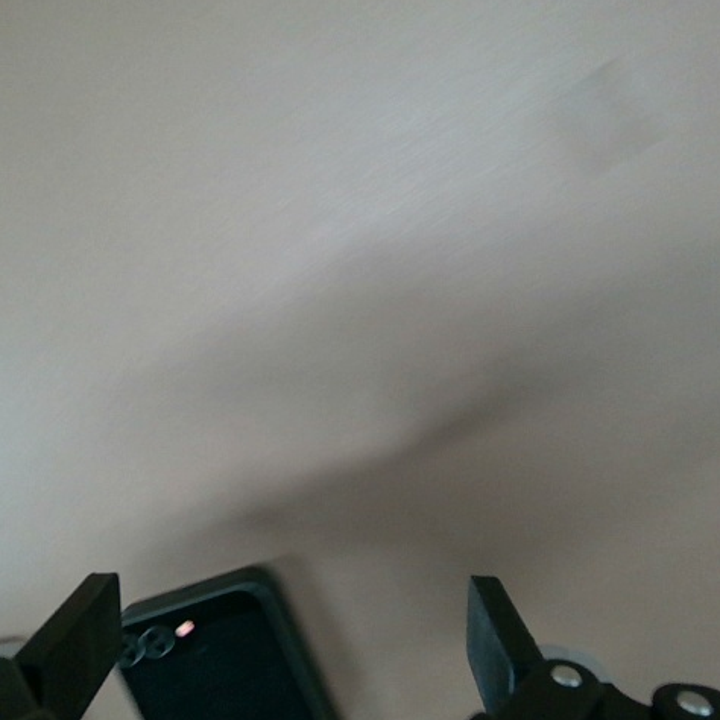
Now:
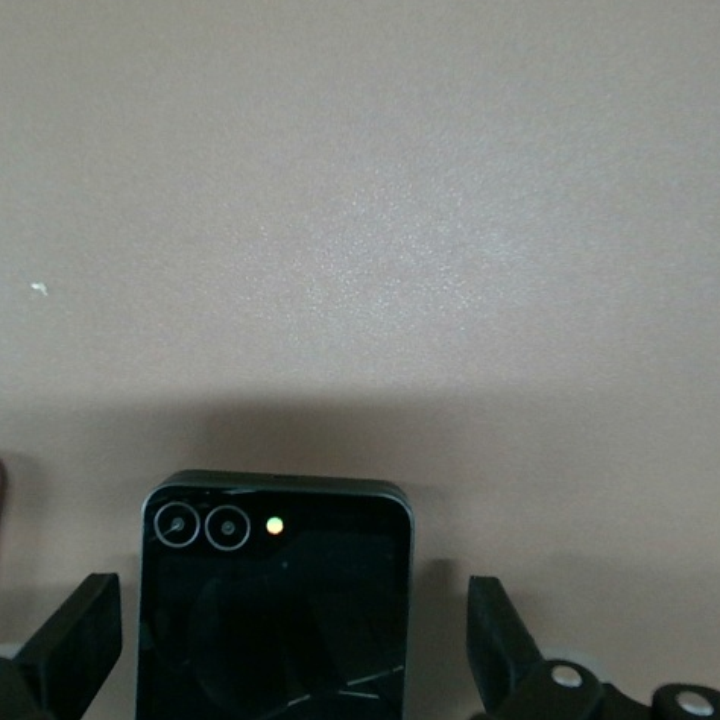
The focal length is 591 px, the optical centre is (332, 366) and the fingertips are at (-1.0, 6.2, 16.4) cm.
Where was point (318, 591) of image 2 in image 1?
[229, 659]
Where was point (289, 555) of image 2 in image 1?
[201, 644]
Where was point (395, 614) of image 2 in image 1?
[280, 657]
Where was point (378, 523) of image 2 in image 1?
[245, 604]
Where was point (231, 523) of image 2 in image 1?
[160, 637]
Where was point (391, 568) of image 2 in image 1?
[263, 630]
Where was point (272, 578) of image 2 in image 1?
[199, 661]
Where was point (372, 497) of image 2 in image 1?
[231, 592]
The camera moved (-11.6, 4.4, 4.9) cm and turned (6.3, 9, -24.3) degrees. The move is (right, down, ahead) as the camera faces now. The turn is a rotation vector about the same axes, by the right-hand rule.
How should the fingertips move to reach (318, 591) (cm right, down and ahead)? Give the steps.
Same point in image 1: (229, 659)
Lens distortion: small
Corrected for the turn = (229, 659) rotated by (-6.3, -9, 24.3) degrees = (-19, 664)
Parallax in x = -19 - 318 = -337 px
Pixels from centre = -19 - 332 = -351 px
Depth = (focal length * move right - pixels from centre * move ahead) / parallax = (591 * (-11.6) - (-351) * 4.9) / (-337) = (-6855.6 - (-1719.9)) / (-337) = -5135.7 / (-337) = 15.2 cm
Right of the camera = (x - centre x) * depth / focal length = (318 - 332) * 15.2 / 591 = -0.4 cm
Down from the camera = (y - centre y) * depth / focal length = (591 - 366) * 15.2 / 591 = 5.8 cm
From the fingertips = (right, down, depth) - fingertips = (-0.4, 5.8, 15.2) - (-1.0, 6.2, 16.4) = (0.6, -0.4, -1.2) cm
Would the fingertips close on that exact spot? yes
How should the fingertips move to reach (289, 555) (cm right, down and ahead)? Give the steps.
Same point in image 1: (201, 644)
Lens distortion: small
Corrected for the turn = (201, 644) rotated by (-6.3, -9, 24.3) degrees = (-42, 637)
Parallax in x = -42 - 289 = -331 px
Pixels from centre = -42 - 332 = -374 px
Depth = (focal length * move right - pixels from centre * move ahead) / parallax = (591 * (-11.6) - (-374) * 4.9) / (-331) = (-6855.6 - (-1832.6)) / (-331) = -5023 / (-331) = 15.2 cm
Right of the camera = (x - centre x) * depth / focal length = (289 - 332) * 15.2 / 591 = -1.1 cm
Down from the camera = (y - centre y) * depth / focal length = (555 - 366) * 15.2 / 591 = 4.9 cm
From the fingertips = (right, down, depth) - fingertips = (-1.1, 4.9, 15.2) - (-1.0, 6.2, 16.4) = (-0.1, -1.3, -1.2) cm
Would the fingertips close on that exact spot? maybe
